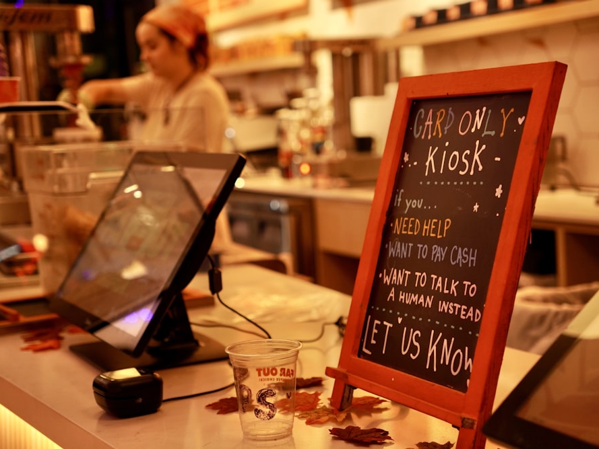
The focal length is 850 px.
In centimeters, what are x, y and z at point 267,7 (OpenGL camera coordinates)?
(-20, 136, -534)

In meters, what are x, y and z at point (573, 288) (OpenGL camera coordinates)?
(0.67, -0.16, -2.08)

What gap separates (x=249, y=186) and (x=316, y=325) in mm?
2923

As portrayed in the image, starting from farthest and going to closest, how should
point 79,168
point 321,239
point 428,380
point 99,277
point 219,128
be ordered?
point 321,239 > point 219,128 > point 79,168 > point 99,277 > point 428,380

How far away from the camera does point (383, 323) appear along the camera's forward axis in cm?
106

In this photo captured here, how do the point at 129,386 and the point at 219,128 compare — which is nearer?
the point at 129,386

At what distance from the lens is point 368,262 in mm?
1089

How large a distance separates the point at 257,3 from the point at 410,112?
14.9 feet

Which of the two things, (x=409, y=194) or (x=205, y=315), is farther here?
(x=205, y=315)

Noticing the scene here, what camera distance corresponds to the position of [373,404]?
109cm

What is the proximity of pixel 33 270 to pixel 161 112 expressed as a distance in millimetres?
478

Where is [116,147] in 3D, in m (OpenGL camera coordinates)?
(-0.38, 0.16, -1.79)

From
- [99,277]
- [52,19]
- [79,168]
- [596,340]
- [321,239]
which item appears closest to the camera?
[596,340]

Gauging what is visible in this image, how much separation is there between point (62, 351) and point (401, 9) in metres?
3.33

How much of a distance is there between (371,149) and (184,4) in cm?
278

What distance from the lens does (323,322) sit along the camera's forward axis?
5.18ft

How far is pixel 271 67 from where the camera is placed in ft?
17.4

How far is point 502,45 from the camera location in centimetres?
377

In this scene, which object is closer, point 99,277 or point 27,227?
point 99,277

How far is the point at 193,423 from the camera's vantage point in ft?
3.47

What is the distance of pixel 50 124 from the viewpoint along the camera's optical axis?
70.3 inches

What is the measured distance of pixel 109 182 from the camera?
175cm

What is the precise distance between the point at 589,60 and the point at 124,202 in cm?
239
